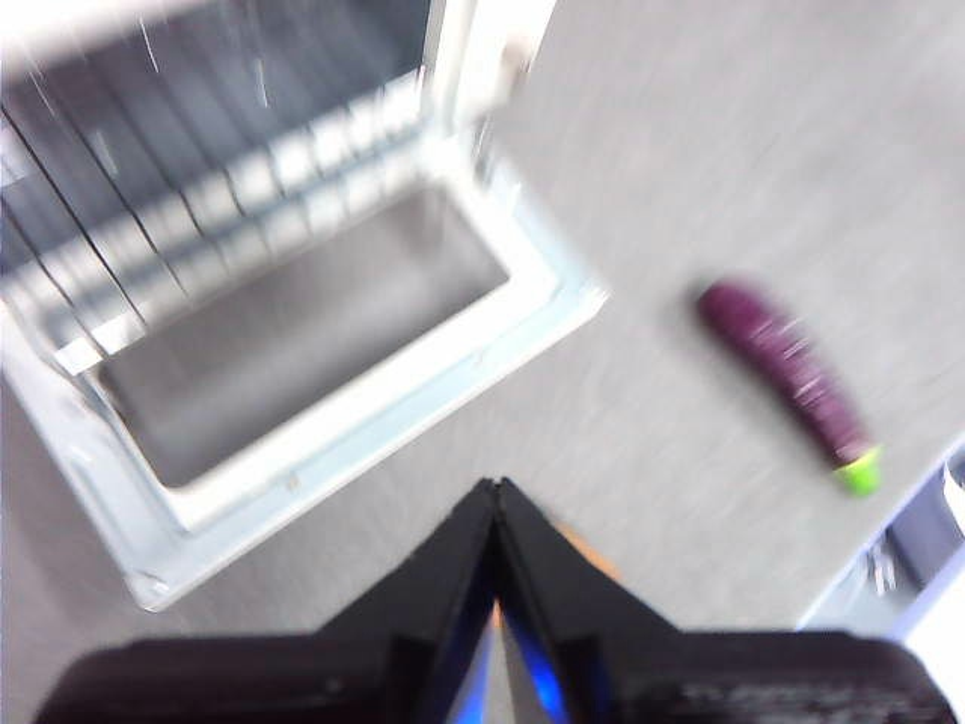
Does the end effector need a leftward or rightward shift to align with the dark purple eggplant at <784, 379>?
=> right
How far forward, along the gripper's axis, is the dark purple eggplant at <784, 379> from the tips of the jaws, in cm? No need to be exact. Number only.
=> 32
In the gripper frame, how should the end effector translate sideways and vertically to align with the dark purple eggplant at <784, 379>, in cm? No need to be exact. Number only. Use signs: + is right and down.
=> (19, 10)
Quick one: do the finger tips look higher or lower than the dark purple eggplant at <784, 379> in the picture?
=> lower
